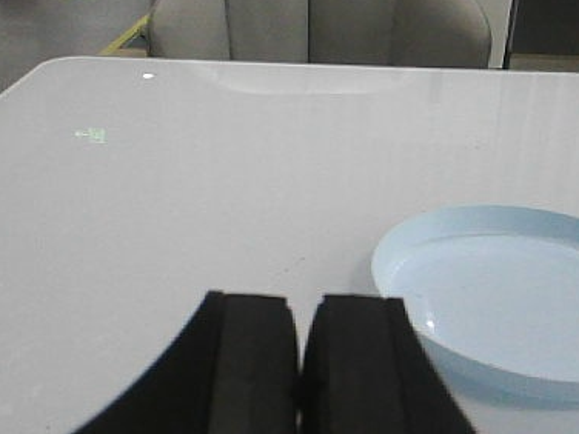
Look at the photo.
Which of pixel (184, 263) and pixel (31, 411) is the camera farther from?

Between pixel (184, 263) and pixel (31, 411), the object deeper in the scene is pixel (184, 263).

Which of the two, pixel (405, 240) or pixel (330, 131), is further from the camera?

When pixel (405, 240) and pixel (330, 131) are compared by camera distance, the farther is pixel (330, 131).

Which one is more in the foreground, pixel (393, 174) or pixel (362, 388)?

Looking at pixel (393, 174) and pixel (362, 388), what sits nearer the lens is pixel (362, 388).

